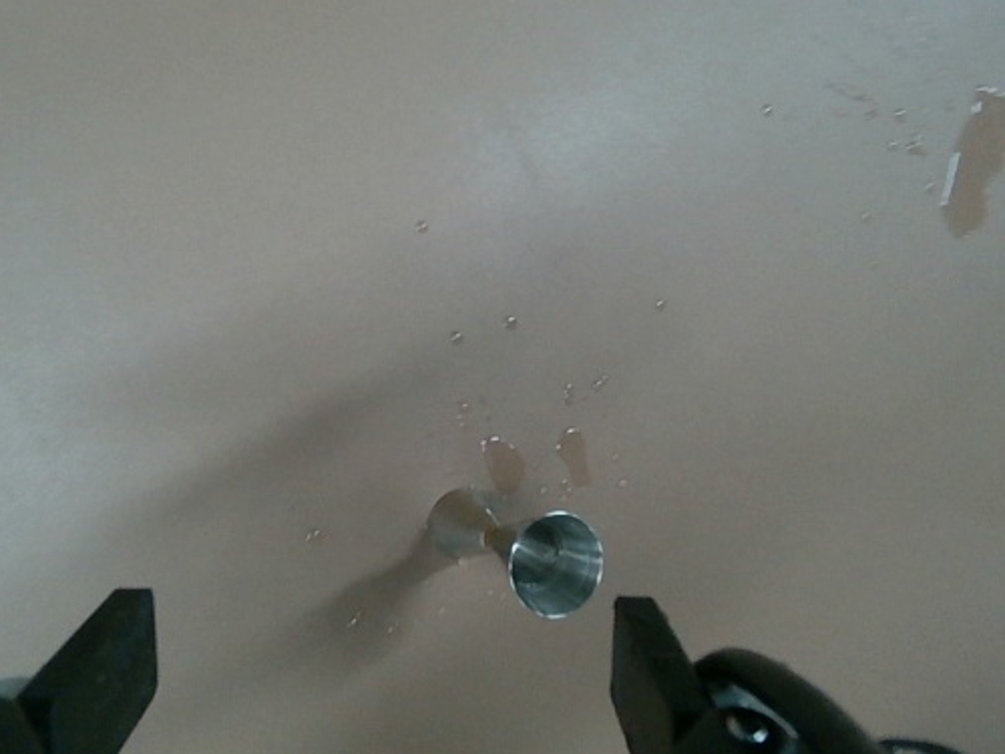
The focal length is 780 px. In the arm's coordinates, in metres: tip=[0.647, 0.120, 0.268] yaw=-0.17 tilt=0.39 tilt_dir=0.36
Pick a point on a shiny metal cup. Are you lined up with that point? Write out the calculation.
Shiny metal cup: at (551, 551)
Where the gripper would land: (248, 509)
Offset right in the picture: about 0.131 m
Offset up in the picture: about -0.018 m
Picture right, in the arm's axes = (cos(yaw), sin(yaw)) = (cos(-0.17), sin(-0.17)) = (0.986, -0.169)
Picture up, in the arm's axes = (-sin(yaw), cos(yaw)) = (0.169, 0.986)
Move = offset right * picture right + offset up * picture up = 0.131 * (0.986, -0.169) + (-0.018) * (0.169, 0.986) = (0.126, -0.040) m
New position = tip + move = (0.647, 0.120) + (0.126, -0.040) = (0.773, 0.080) m
Distance to move = sqrt(0.126^2 + (-0.040)^2) = 0.132 m
Lined up (within 0.02 m)? 0.132 >= 0.02, so no
